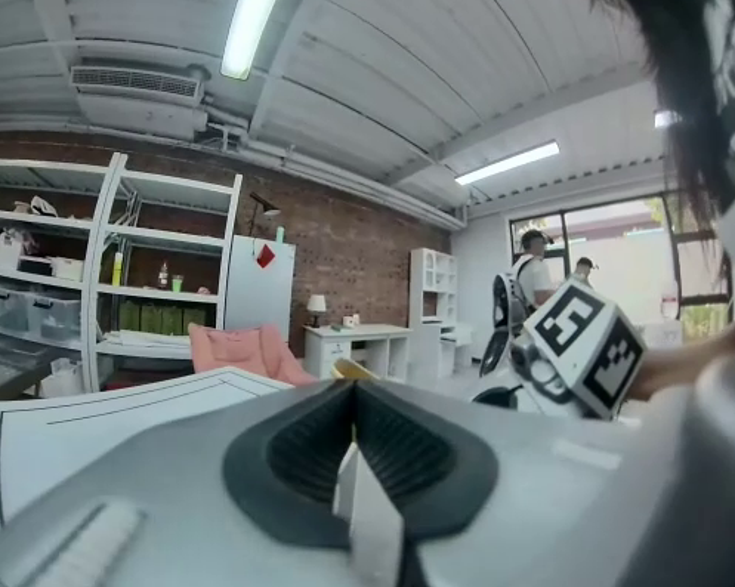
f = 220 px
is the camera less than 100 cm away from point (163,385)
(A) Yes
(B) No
A
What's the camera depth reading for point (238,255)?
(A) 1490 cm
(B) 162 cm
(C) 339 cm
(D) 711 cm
B
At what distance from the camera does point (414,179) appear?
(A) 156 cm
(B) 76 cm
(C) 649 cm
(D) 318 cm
D
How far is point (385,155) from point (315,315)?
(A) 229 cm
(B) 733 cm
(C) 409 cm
A
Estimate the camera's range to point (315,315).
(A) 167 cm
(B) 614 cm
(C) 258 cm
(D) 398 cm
C
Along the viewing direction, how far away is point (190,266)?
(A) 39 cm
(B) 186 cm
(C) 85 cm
B
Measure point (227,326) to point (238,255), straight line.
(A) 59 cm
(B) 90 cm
A
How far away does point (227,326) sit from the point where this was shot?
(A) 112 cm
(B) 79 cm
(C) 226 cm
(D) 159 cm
D
